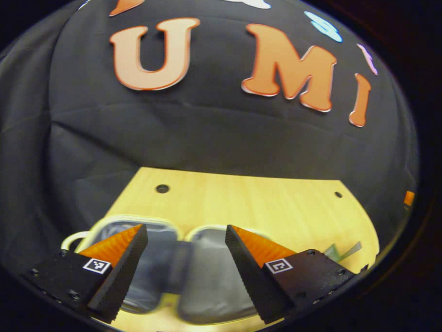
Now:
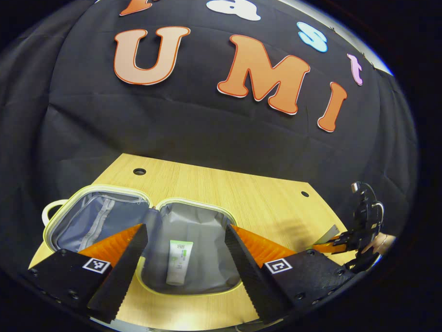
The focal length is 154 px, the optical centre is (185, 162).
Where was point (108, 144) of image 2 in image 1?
[125, 158]
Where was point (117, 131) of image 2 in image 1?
[133, 144]
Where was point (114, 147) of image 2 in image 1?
[131, 161]
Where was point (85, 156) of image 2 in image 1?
[102, 173]
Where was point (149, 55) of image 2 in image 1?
[154, 55]
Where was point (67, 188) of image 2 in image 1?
[88, 206]
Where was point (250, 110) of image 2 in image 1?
[281, 110]
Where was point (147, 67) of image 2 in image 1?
[155, 69]
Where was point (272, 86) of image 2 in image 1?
[303, 81]
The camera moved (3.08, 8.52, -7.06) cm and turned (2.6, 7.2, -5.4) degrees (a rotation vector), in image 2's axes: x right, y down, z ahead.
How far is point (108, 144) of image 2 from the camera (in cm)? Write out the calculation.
Match in image 1: (125, 158)
Lens distortion: too large to triangulate
Estimated depth ~ 72.9 cm
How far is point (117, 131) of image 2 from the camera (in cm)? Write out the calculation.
Match in image 1: (133, 144)
Lens distortion: too large to triangulate
Estimated depth ~ 68.4 cm
